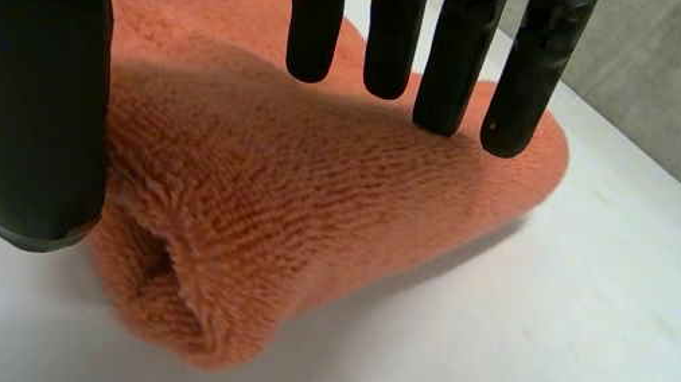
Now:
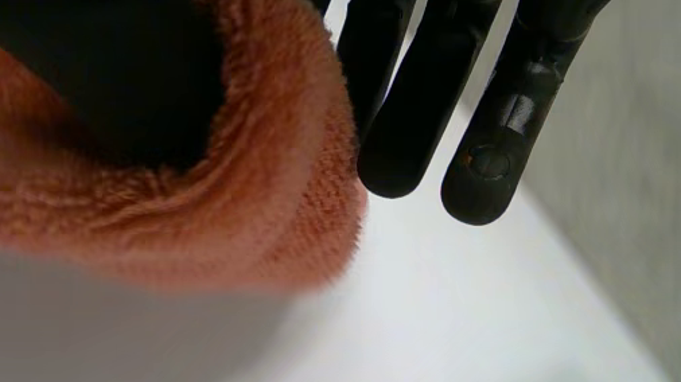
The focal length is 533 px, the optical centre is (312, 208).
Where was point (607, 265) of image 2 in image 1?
out of view
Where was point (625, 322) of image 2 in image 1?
out of view
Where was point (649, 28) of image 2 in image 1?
out of view
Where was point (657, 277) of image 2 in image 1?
out of view
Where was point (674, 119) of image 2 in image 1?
out of view
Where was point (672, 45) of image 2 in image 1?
out of view
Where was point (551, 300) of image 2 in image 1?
out of view
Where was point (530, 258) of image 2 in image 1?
out of view
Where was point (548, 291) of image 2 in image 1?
out of view
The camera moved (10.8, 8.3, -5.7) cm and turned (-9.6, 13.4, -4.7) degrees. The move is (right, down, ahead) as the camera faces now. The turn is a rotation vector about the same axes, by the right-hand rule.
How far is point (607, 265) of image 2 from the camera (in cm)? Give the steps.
In image 1: out of view, so can't triangulate
Depth ≈ 60.5 cm
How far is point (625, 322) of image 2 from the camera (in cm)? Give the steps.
In image 1: out of view, so can't triangulate
Depth ≈ 60.9 cm
